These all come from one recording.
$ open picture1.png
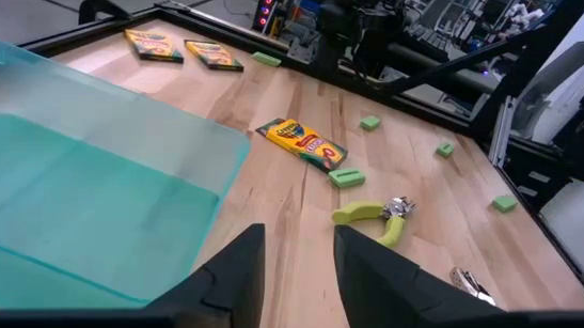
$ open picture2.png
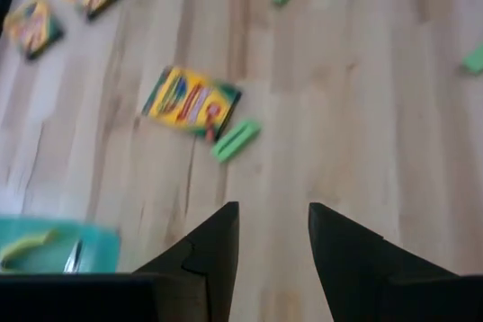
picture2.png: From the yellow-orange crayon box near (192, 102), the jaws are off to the right as seen in the photo.
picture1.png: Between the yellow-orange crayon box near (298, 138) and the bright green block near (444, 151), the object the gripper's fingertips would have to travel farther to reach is the bright green block.
